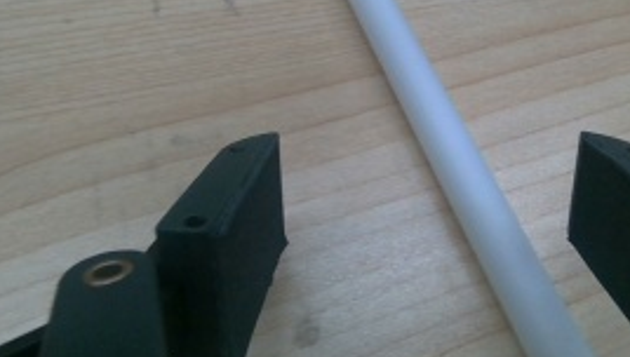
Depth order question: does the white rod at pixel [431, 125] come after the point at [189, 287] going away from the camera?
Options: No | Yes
Yes
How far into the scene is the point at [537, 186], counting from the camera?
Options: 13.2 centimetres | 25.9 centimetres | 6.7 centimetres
13.2 centimetres
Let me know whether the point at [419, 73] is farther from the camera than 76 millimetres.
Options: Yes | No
Yes
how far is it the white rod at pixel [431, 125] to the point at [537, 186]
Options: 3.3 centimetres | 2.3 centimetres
3.3 centimetres
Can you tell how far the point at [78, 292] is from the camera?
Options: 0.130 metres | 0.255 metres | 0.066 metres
0.066 metres
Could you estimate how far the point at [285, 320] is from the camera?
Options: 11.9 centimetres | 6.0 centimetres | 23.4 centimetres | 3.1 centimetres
11.9 centimetres
